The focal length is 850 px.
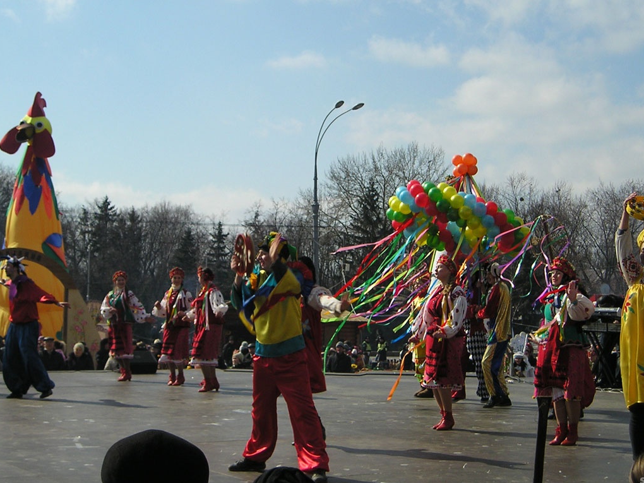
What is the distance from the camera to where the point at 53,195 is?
91.9 feet

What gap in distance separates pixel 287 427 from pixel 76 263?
201ft

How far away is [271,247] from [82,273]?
64.2 m

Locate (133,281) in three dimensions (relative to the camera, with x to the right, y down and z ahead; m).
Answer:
(-14.55, 3.07, 66.15)

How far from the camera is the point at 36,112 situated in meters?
27.2

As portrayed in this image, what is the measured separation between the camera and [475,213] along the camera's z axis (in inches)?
419

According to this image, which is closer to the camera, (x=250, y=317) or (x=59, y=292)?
(x=250, y=317)

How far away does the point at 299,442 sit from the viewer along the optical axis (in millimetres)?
6125

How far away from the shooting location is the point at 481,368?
447 inches

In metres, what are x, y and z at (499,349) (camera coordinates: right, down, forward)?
(2.27, 1.39, 10.94)

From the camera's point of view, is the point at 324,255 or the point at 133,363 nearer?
the point at 133,363

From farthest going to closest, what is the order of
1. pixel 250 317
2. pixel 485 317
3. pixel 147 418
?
pixel 485 317 > pixel 147 418 > pixel 250 317

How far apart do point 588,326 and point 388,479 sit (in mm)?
8349

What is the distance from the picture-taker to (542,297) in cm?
892

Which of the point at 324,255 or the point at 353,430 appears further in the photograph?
the point at 324,255

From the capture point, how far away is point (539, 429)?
3.85 metres

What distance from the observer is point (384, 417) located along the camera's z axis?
9905mm

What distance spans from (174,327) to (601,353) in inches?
279

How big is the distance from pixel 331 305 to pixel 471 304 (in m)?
6.06

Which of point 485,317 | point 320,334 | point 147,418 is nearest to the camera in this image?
point 320,334

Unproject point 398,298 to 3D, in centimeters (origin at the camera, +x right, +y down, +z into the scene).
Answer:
(110, 82, 1226)

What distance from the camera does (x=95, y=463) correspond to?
21.3 feet

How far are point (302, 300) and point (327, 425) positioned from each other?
195 cm
